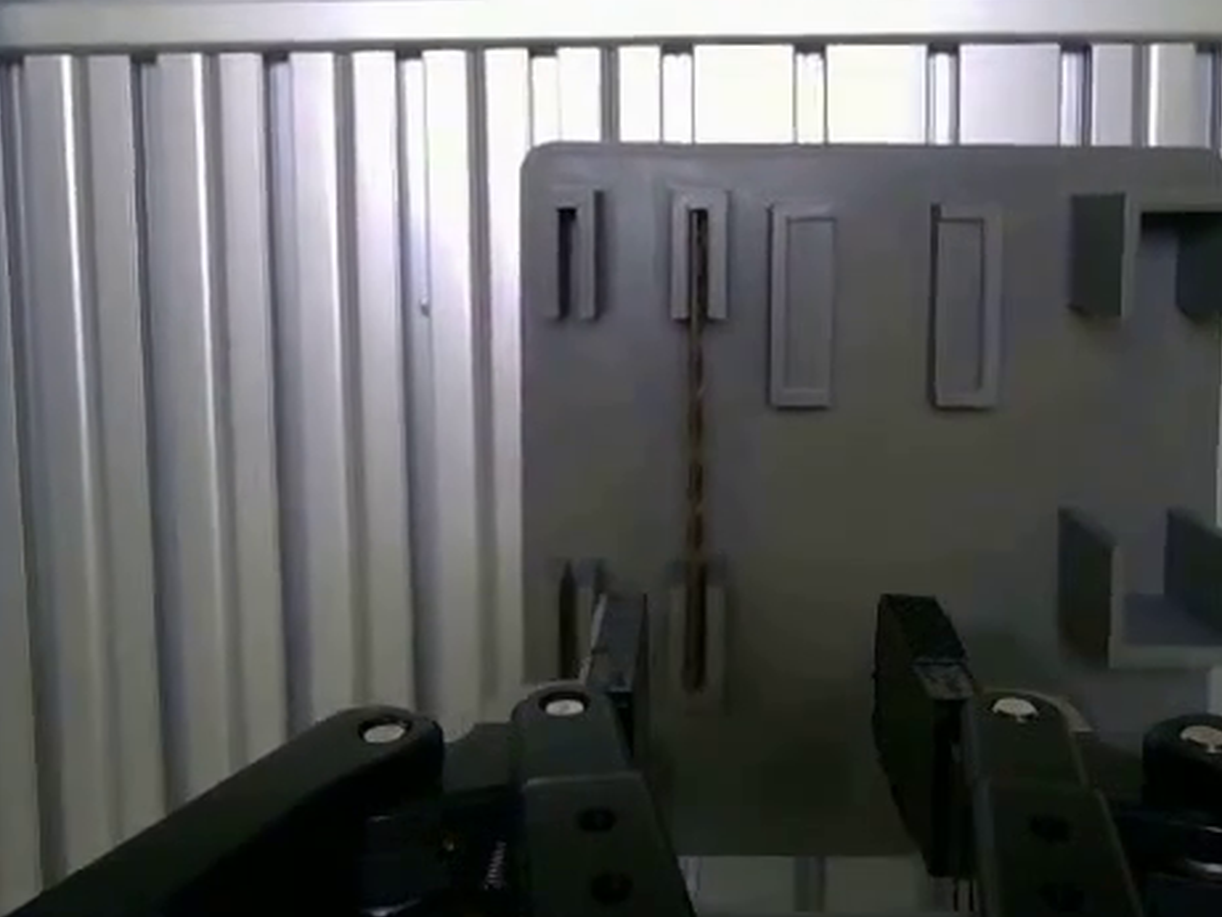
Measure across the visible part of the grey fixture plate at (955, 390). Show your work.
Real size ~ 20.4 cm
Edge pixels: (526, 500), (1212, 500)
Apparent size = 1212 - 526 = 686 px
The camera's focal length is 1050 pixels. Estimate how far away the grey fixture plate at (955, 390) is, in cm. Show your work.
Distance from the camera = focal length * real size / apparent size = 1050 * 20.4 / 686 = 31.2 cm
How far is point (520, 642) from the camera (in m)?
0.319
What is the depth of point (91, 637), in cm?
32.0
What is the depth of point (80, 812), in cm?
32.4
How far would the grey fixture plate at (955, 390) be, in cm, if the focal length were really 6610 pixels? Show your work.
Distance from the camera = focal length * real size / apparent size = 6610 * 20.4 / 686 = 196.6 cm
